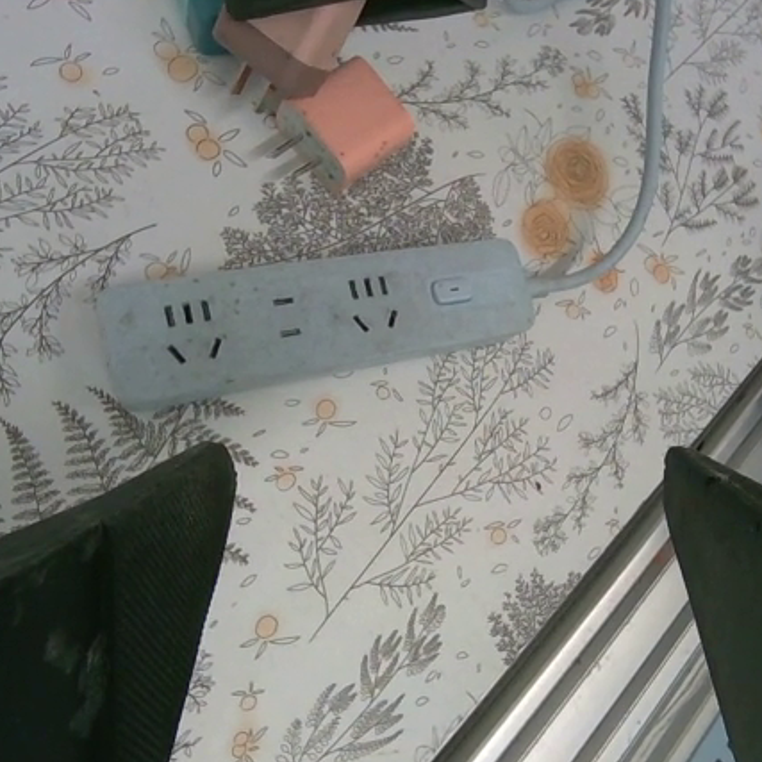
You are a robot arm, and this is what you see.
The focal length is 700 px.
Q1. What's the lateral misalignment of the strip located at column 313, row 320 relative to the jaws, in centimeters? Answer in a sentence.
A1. The lateral move that lines the hand up with the strip located at column 313, row 320 is 5.2 cm to the left.

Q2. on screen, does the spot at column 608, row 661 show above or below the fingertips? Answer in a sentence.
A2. The spot at column 608, row 661 appears below the fingertips in the image.

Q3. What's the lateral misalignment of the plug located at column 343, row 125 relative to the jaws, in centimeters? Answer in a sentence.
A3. The lateral move that lines the hand up with the plug located at column 343, row 125 is 4.4 cm to the left.

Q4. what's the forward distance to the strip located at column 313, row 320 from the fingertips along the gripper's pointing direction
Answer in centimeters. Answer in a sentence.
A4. Ignoring sideways offset, the strip located at column 313, row 320 is ahead of the fingertips along the gripper's axis by 10.7 cm.

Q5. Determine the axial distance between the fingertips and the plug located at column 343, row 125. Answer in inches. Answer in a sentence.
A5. The approach depth from the fingertips to the plug located at column 343, row 125 is about 7.2 in.

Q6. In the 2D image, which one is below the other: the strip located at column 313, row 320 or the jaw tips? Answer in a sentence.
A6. In the 2D image, the jaw tips are below the strip located at column 313, row 320.

